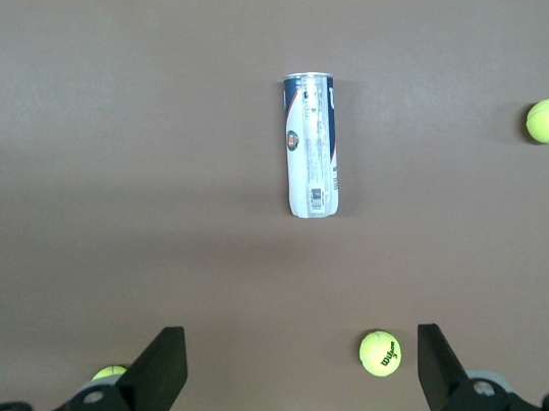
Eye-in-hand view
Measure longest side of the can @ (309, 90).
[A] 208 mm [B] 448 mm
A
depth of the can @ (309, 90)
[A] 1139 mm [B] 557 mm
B
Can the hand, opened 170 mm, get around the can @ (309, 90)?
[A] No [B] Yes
B
